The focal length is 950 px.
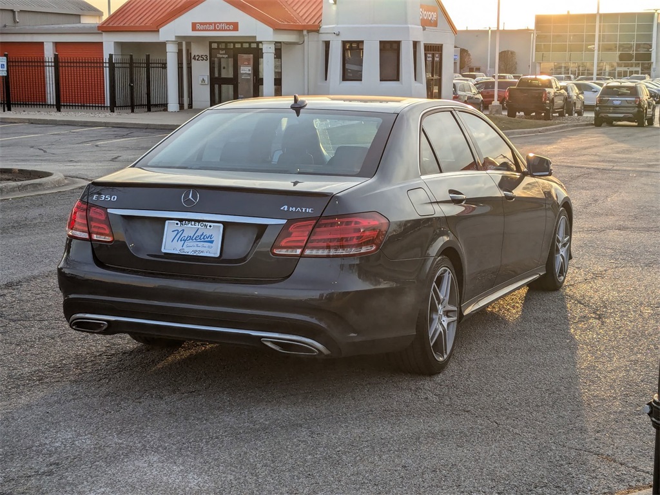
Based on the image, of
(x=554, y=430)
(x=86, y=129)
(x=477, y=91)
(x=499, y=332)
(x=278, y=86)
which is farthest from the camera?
(x=477, y=91)

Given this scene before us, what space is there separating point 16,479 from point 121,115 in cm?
3180

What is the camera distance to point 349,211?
4586 mm

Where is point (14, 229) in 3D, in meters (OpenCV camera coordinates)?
(-3.36, -0.20, 10.14)

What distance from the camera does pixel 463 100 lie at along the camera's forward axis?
45.3 metres

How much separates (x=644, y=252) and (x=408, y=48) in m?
31.4

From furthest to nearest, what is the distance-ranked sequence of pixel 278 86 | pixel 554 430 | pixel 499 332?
pixel 278 86 → pixel 499 332 → pixel 554 430

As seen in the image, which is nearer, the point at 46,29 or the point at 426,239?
the point at 426,239

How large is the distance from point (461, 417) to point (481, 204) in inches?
64.7

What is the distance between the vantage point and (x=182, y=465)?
158 inches

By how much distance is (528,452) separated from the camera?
4215 mm

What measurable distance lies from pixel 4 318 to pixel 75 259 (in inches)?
68.0

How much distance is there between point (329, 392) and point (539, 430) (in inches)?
44.7

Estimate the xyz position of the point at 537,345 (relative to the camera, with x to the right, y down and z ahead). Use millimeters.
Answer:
(1310, 621, 6020)

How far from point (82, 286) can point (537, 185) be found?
11.6 feet

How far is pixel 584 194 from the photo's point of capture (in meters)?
14.2

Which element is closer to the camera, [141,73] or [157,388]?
[157,388]

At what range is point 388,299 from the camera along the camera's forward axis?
478cm

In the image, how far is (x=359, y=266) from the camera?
181 inches

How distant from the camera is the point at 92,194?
16.3ft

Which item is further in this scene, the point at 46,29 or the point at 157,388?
the point at 46,29

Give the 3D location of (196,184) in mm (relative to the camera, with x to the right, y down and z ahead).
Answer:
(-661, -312, 4727)

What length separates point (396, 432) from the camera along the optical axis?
4.45 metres
